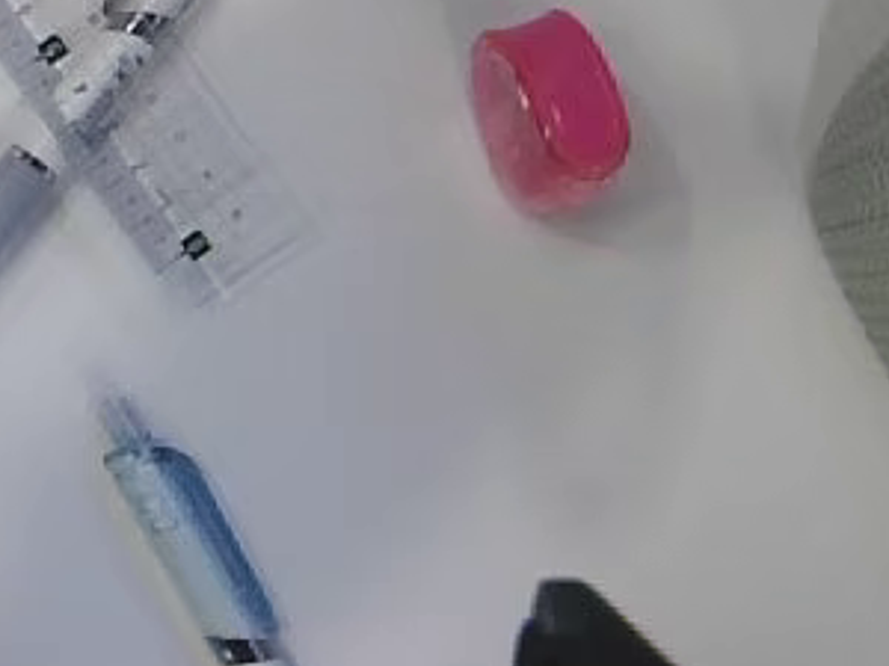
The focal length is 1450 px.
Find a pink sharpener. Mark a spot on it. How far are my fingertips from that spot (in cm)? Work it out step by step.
Where the fingertips would meet: pixel (241, 627), depth: about 12.1 cm
Pink sharpener: pixel (549, 99), depth: about 28.4 cm
Forward = object depth - fingertip depth = 28.4 - 12.1 = 16.3 cm
Right of the fingertips: about 5.9 cm
Down from the fingertips: about -6.9 cm
Total distance = sqrt(forward^2 + right^2 + down^2) = sqrt(16.3^2 + 5.9^2 + (-6.9)^2) = 18.7 cm
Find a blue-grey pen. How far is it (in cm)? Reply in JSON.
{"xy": [161, 481], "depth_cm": 29.4}
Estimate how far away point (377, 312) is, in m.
0.312
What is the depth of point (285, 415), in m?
0.307
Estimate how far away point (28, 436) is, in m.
0.301
